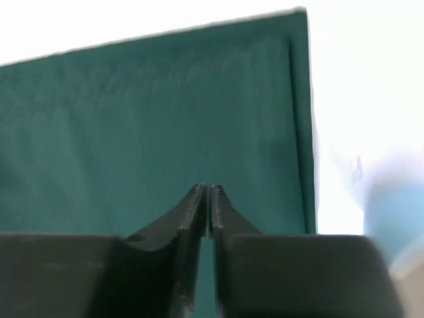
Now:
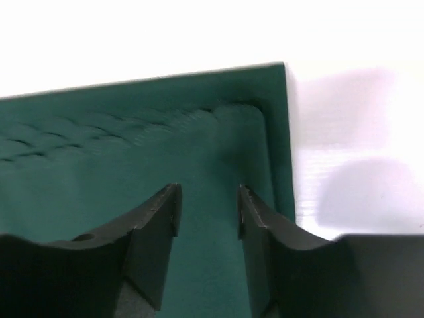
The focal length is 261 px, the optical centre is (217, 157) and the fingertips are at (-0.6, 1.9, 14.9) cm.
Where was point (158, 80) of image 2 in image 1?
[207, 28]
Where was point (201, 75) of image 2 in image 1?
[241, 24]
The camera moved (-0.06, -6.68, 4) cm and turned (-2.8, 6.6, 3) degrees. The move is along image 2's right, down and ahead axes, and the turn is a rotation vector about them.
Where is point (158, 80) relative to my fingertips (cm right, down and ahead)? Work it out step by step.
In image 1: (207, 28)
Lens distortion: small
Corrected for the turn = (207, 28) rotated by (2.8, -6.6, -3) degrees = (169, 11)
Disparity in y = 11 - 80 = -69 px
Pixels from centre = 11 - 157 = -146 px
Depth = (focal length * move down - pixels from centre * move ahead) / disparity = (261 * (-6.68) - (-146) * 4) / (-69) = (-1743.48 - (-584)) / (-69) = -1159.48 / (-69) = 16.8 cm
Right of the camera = (x - centre x) * depth / focal length = (158 - 217) * 16.8 / 261 = -3.8 cm
Down from the camera = (y - centre y) * depth / focal length = (80 - 157) * 16.8 / 261 = -5.0 cm
Offset = (right, down, depth) - fingertips = (-3.8, -5.0, 16.8) - (-0.6, 1.9, 14.9) = (-3.2, -6.9, 1.9) cm
Between the fingers? no
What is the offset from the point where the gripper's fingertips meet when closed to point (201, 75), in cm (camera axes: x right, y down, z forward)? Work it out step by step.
In image 1: (241, 24)
Lens distortion: small
Corrected for the turn = (241, 24) rotated by (2.8, -6.6, -3) degrees = (204, 8)
Disparity in y = 8 - 75 = -67 px
Pixels from centre = 8 - 157 = -149 px
Depth = (focal length * move down - pixels from centre * move ahead) / disparity = (261 * (-6.68) - (-149) * 4) / (-67) = (-1743.48 - (-596)) / (-67) = -1147.48 / (-67) = 17.1 cm
Right of the camera = (x - centre x) * depth / focal length = (201 - 217) * 17.1 / 261 = -1.0 cm
Down from the camera = (y - centre y) * depth / focal length = (75 - 157) * 17.1 / 261 = -5.4 cm
Offset = (right, down, depth) - fingertips = (-1.0, -5.4, 17.1) - (-0.6, 1.9, 14.9) = (-0.4, -7.3, 2.2) cm
Between the fingers? no
